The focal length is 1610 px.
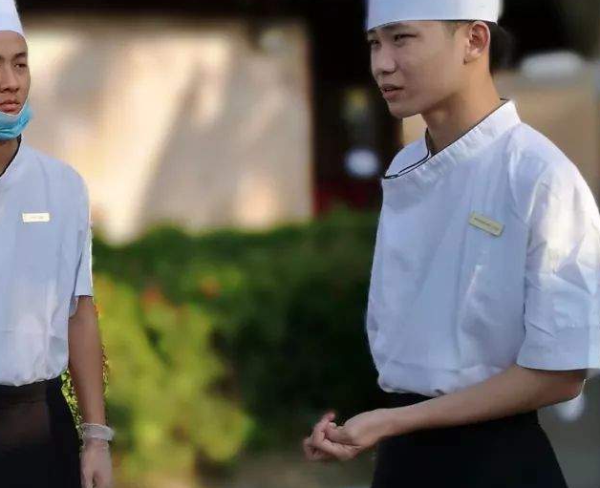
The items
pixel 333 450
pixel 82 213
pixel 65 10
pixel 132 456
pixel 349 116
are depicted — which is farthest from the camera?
pixel 349 116

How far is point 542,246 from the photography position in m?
2.62

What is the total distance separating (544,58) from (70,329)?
4428 mm

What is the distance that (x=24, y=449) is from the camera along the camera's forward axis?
309 centimetres

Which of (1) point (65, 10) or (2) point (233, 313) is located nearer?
(2) point (233, 313)

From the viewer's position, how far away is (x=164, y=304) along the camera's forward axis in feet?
23.7

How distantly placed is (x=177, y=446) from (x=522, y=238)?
4.62 meters

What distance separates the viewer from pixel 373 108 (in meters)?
13.2

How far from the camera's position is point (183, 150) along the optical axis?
1140 cm

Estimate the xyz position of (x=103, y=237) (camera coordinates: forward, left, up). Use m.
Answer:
(8.61, 1.05, 0.04)

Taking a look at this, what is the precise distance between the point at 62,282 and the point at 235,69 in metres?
8.58

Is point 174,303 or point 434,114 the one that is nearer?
point 434,114

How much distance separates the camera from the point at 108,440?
3309 mm

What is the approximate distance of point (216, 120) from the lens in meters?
11.6

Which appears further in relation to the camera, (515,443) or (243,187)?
(243,187)

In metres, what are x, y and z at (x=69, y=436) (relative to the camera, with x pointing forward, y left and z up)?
(3.18, 0.46, -0.38)

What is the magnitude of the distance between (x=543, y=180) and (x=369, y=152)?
34.6ft

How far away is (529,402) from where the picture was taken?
8.73 feet

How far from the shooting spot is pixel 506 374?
2648 mm

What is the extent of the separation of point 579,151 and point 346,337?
1608 mm

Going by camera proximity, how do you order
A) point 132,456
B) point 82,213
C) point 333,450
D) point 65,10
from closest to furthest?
1. point 333,450
2. point 82,213
3. point 132,456
4. point 65,10

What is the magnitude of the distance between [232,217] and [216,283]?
426 cm

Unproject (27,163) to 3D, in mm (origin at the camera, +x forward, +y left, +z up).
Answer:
(3125, 531, 156)
